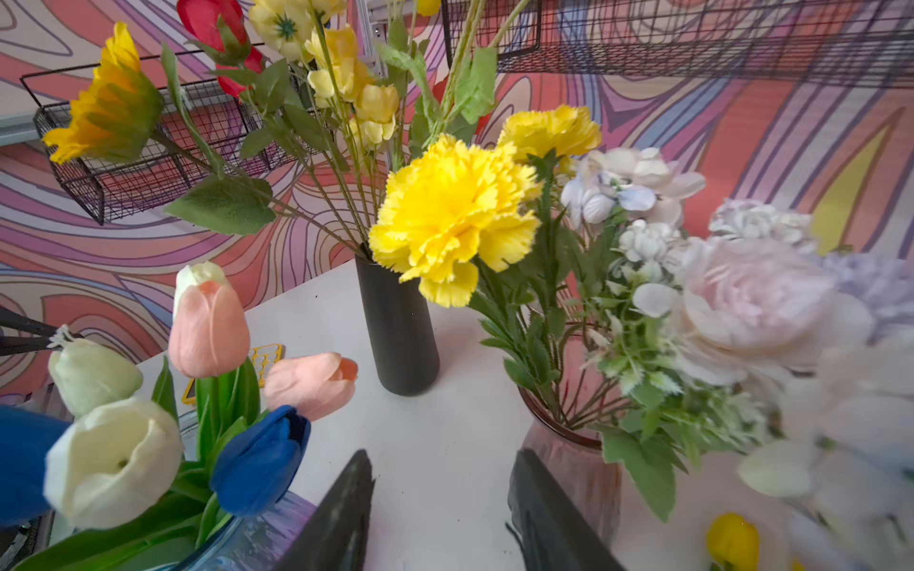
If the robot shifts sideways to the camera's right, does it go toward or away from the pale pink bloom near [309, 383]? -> away from
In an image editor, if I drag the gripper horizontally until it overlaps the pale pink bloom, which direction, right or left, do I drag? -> left
